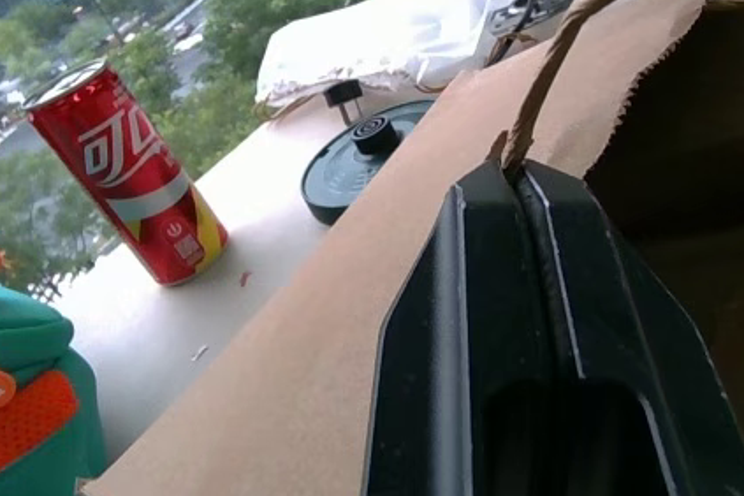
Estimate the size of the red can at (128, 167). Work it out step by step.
True span ≈ 15.0 cm
Opposite edges: (59, 79), (206, 266)
Span in the image = √((206 − 59)² + (266 − 79)²) = 238 px
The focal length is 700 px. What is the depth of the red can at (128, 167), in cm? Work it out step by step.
Depth = focal length × true span / span in the image = 700 × 15.0 / 238 = 44.1 cm
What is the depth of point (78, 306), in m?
0.506
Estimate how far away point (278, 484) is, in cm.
12.6
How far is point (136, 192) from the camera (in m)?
0.438
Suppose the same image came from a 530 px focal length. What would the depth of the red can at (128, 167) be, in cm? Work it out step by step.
Depth = focal length × true span / span in the image = 530 × 15.0 / 238 = 33.4 cm
